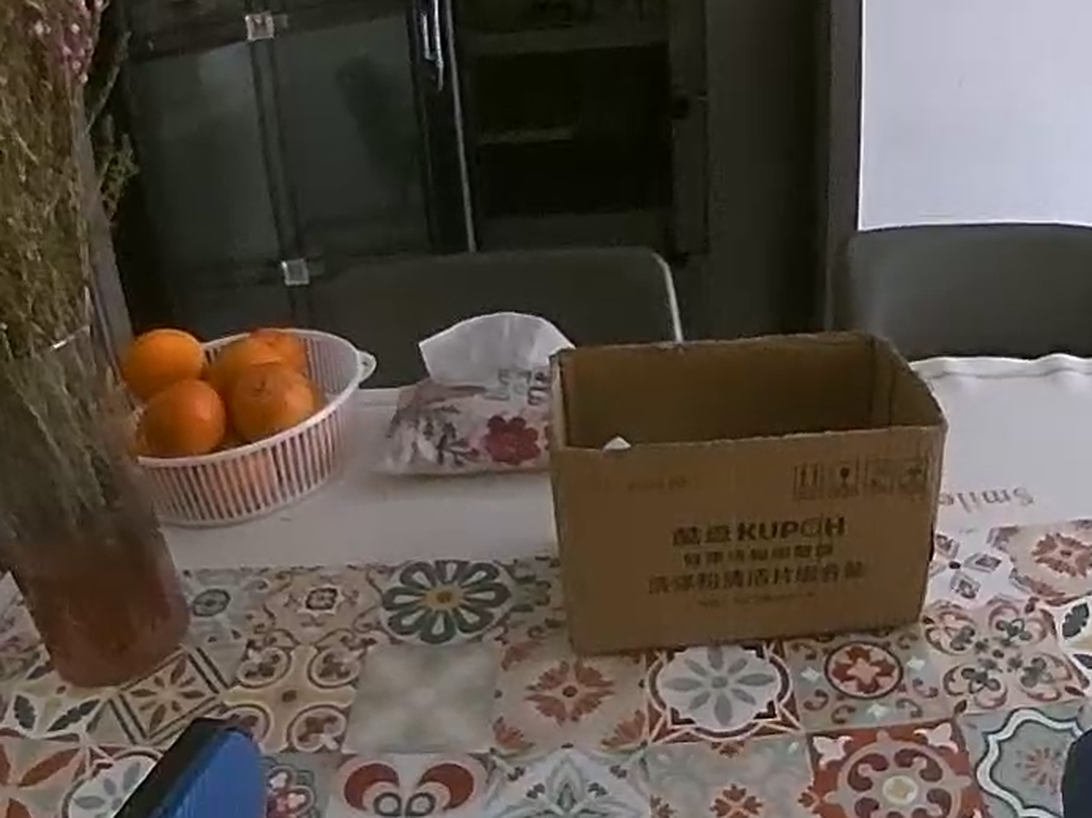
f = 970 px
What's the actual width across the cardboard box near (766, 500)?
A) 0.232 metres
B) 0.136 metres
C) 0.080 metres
A
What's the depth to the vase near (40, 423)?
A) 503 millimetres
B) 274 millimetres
A
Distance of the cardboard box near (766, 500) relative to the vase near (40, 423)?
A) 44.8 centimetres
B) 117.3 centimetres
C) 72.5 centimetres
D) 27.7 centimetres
A
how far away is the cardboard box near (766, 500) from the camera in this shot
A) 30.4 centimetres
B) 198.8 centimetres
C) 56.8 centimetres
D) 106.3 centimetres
C
